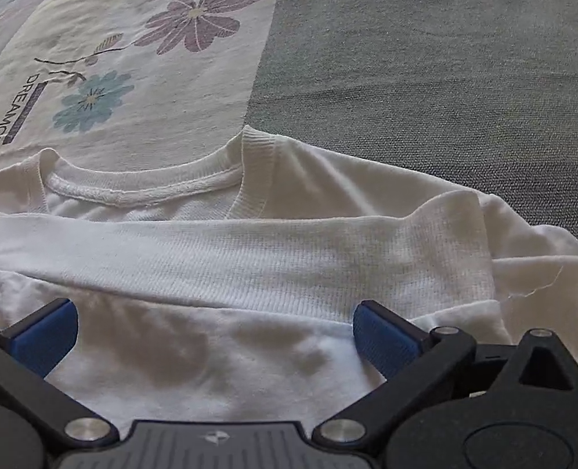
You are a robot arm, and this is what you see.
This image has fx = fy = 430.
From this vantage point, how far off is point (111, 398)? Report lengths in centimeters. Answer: 15.4 centimeters
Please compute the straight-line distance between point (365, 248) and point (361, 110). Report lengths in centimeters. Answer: 8.2 centimeters
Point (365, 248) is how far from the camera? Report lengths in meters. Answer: 0.162 meters
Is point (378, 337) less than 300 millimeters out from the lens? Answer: yes
